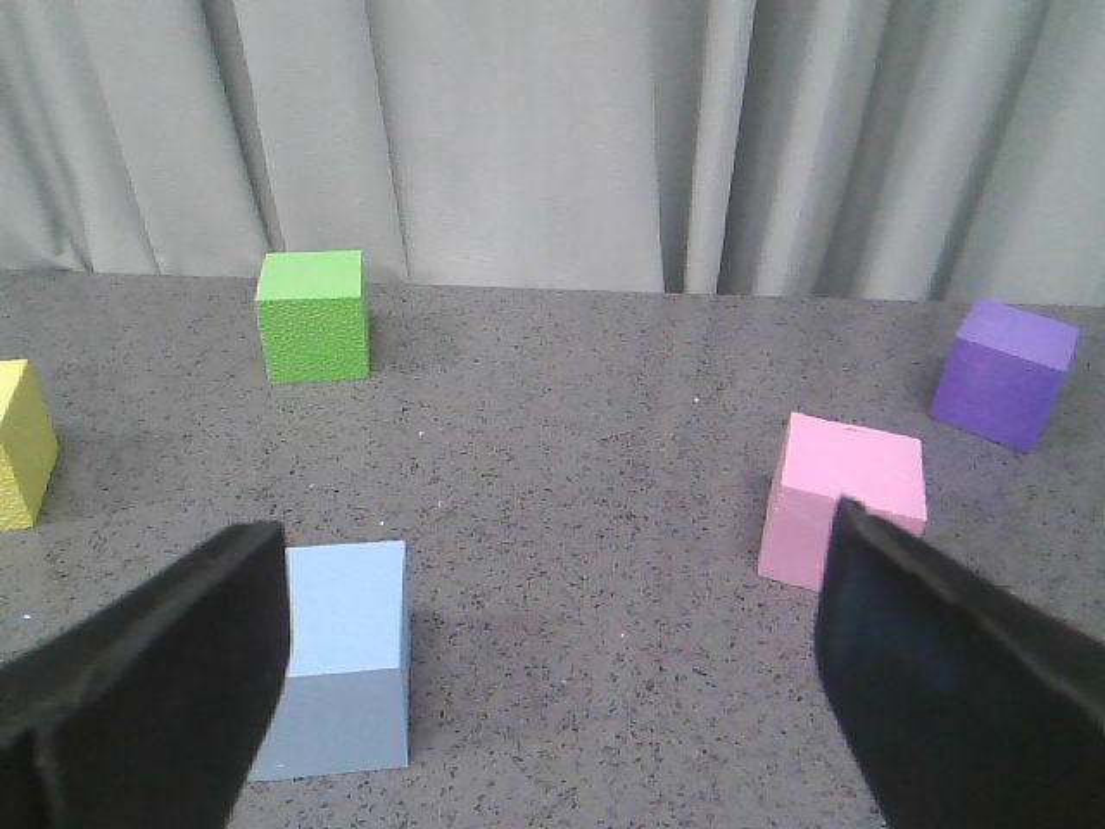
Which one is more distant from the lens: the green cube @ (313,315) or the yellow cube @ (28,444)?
the green cube
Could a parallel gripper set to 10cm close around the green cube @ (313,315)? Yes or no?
yes
